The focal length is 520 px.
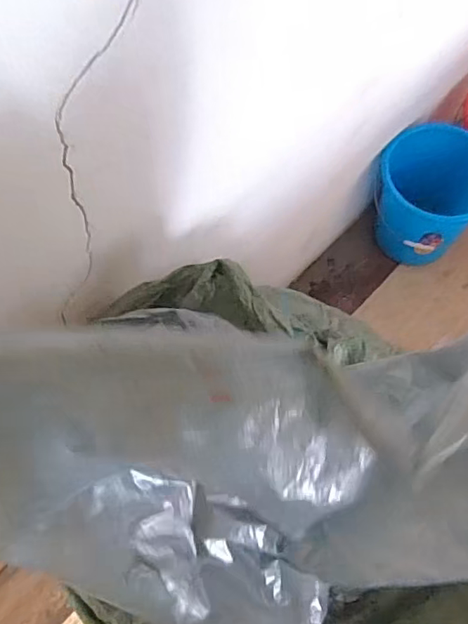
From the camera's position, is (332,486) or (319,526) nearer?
(332,486)

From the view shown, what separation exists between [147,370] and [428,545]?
28.8 cm

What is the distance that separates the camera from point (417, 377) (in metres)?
0.55

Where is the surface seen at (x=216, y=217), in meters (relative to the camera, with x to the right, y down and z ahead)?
(-0.033, -0.178, 1.089)

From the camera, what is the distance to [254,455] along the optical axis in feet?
1.30

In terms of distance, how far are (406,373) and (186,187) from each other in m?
0.53

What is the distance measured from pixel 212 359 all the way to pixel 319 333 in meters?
0.46

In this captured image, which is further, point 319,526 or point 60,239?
point 60,239

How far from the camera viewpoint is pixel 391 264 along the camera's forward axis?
1.59 m

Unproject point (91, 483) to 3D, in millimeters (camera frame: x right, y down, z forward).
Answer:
(-142, 173, 505)

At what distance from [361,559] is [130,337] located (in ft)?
1.07

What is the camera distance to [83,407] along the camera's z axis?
15.22 inches

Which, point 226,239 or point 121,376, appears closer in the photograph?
point 121,376

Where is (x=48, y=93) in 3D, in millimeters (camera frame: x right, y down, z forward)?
(-184, -213, 578)

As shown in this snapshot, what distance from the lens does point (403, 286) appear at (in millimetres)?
1577

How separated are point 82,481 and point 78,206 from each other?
0.36 m

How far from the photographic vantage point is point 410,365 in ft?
1.92

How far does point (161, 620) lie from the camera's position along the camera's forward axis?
1.715ft

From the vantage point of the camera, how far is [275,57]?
1386 millimetres

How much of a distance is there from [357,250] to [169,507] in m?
1.22

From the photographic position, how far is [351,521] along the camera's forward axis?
1.585 feet

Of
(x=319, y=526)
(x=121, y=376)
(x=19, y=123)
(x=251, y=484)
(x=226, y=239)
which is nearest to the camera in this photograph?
(x=121, y=376)

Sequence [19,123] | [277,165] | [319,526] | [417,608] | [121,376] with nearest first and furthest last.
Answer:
[121,376]
[319,526]
[19,123]
[417,608]
[277,165]
